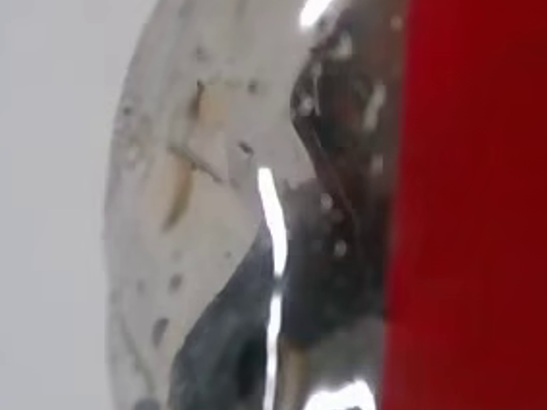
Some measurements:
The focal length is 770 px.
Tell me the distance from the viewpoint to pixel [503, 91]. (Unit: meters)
0.149

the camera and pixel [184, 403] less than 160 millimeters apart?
Yes

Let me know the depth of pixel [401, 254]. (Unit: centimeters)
9.2

